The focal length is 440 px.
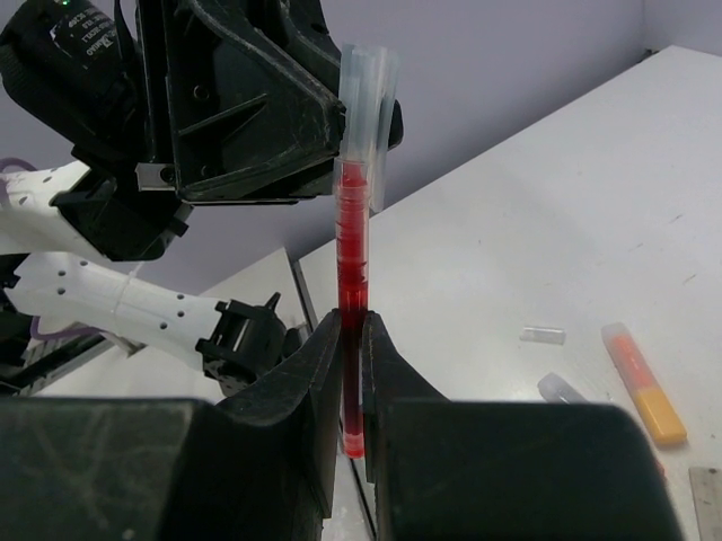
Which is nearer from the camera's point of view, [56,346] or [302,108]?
[302,108]

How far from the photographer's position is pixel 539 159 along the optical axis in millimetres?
651

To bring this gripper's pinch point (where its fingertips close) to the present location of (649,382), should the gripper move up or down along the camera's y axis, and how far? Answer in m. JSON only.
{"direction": "down", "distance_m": 0.080}

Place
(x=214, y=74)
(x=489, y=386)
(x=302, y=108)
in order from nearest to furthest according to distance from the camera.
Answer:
(x=302, y=108), (x=214, y=74), (x=489, y=386)

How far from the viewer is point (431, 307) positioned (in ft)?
1.808

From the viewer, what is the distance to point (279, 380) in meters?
0.088

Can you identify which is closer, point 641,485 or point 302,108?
point 641,485

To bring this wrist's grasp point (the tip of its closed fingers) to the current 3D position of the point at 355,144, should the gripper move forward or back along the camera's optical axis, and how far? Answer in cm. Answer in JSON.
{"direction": "back", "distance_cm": 3.0}

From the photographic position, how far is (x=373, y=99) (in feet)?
0.377

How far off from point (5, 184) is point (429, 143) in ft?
1.848

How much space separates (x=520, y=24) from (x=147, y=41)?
64.3cm

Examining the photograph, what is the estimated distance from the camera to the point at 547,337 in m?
0.459

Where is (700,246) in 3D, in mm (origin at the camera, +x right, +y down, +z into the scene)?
(343, -22, 456)

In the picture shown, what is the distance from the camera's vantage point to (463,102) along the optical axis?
706 millimetres

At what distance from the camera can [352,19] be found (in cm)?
58.9

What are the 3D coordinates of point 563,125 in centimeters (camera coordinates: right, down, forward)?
(29.9, -22.0, 68.2)

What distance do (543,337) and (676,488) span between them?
168 mm

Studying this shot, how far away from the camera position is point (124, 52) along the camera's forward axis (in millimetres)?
225

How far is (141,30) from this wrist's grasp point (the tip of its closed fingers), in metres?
0.144

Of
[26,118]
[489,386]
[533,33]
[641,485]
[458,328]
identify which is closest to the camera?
[641,485]

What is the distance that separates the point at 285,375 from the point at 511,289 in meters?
0.465

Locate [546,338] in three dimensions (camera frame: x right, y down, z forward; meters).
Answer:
(0.183, 0.074, 0.459)

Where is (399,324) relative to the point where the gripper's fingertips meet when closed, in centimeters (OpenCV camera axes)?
(4.2, 5.2, 40.5)

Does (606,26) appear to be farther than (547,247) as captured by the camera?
Yes

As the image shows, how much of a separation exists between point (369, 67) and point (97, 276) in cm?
42.2

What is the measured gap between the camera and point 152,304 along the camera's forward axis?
1.425ft

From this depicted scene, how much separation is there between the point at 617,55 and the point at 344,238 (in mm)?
825
